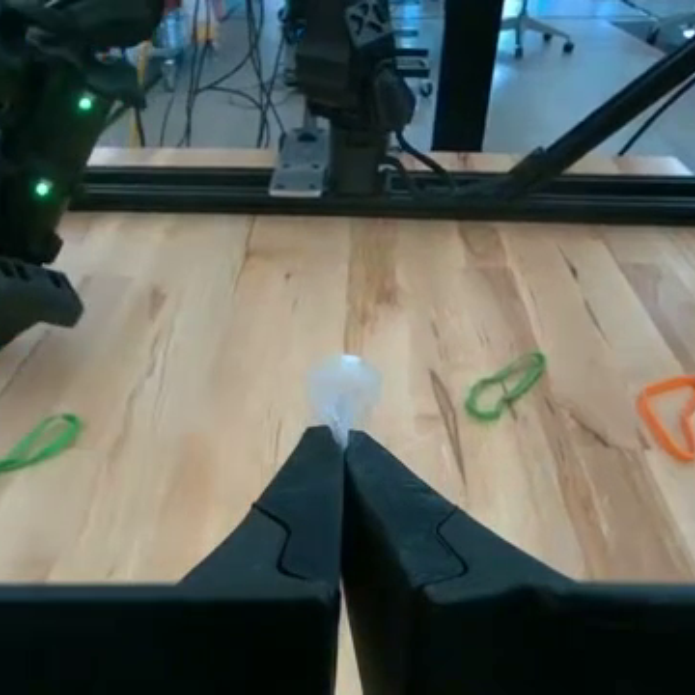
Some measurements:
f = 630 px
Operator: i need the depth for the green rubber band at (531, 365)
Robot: ~415 millimetres
